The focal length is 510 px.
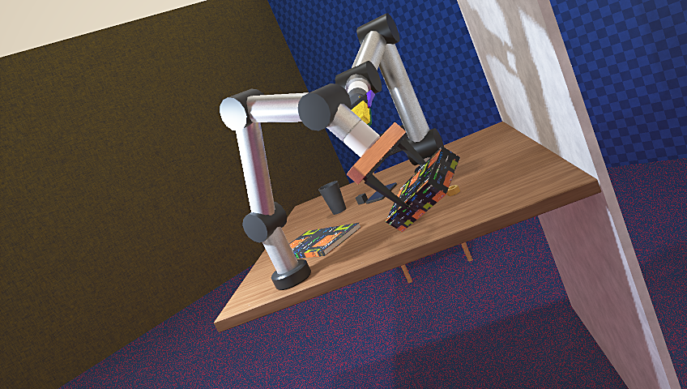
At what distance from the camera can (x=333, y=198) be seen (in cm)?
170.7

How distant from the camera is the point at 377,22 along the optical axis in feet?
5.055

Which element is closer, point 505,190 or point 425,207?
point 425,207

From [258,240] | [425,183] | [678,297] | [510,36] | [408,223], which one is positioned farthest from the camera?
[678,297]

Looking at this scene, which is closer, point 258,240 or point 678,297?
point 258,240

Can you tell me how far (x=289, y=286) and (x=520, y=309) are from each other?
1473 mm

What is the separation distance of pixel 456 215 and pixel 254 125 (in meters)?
0.507

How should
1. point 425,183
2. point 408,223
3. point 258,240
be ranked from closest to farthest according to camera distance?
point 425,183 < point 408,223 < point 258,240

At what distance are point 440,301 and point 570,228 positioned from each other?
1296 millimetres

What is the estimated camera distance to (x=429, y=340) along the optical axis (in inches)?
94.56

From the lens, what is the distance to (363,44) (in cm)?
152.0

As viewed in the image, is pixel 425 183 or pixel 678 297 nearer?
pixel 425 183

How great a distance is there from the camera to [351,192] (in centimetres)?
195.9

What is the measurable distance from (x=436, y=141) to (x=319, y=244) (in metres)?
0.504

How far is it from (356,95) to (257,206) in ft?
1.233

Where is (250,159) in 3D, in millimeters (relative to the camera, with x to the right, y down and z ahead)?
(-206, -78, 1140)

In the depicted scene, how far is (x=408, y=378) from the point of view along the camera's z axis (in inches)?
86.27

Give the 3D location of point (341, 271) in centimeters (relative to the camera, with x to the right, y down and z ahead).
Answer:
(-0.5, 17.6, 118.3)

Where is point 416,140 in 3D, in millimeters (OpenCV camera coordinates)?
(229, -170, 1625)

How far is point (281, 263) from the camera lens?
1.226 m

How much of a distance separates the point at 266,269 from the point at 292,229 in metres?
0.349

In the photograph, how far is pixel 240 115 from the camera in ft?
3.558

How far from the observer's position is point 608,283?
1321 millimetres
